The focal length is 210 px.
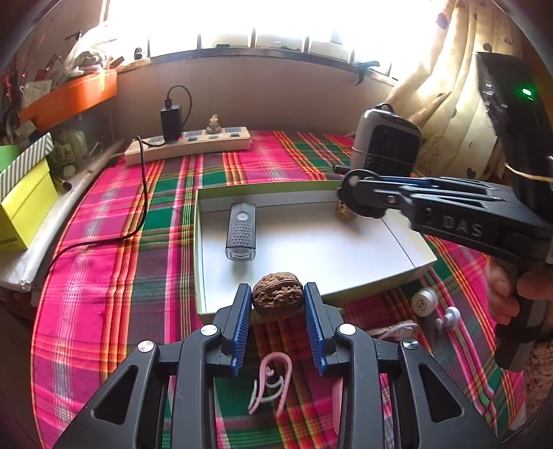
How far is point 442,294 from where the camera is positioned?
193 mm

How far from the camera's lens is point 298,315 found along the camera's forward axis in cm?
16.9

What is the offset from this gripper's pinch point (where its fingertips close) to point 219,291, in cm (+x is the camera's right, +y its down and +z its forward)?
(-4.9, 1.4, 4.5)

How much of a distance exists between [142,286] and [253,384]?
0.431 ft

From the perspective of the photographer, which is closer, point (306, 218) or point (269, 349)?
point (269, 349)

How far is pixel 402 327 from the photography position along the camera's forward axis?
151mm

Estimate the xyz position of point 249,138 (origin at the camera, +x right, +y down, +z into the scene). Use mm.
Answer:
(-52, -184, 373)

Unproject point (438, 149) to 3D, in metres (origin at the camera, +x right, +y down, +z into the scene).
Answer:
(0.595, -0.314, 0.571)

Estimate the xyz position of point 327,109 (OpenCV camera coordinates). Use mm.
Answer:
(144, -352, 512)

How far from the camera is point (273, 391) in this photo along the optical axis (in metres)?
0.119

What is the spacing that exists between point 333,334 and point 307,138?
484mm

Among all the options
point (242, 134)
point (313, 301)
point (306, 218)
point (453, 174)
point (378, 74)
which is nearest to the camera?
point (313, 301)

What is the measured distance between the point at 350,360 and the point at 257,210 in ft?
0.695

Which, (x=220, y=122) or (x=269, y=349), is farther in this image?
(x=220, y=122)

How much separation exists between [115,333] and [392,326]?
0.795 ft

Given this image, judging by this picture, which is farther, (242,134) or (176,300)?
(242,134)

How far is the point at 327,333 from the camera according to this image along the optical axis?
2.98 inches

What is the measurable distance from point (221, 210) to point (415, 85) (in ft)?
2.032

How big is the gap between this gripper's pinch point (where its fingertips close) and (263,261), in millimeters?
75

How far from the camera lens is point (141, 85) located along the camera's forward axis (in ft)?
1.187

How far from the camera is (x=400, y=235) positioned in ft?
0.787

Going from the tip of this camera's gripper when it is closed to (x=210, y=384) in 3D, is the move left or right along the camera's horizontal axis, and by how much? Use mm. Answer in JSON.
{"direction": "left", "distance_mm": 22}

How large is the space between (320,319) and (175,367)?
0.063 m

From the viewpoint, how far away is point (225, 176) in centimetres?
30.6

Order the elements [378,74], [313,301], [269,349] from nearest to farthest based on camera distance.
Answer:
[313,301] → [269,349] → [378,74]

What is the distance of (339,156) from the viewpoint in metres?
0.417

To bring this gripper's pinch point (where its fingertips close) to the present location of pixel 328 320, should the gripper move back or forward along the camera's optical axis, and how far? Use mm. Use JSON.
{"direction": "back", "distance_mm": 47}
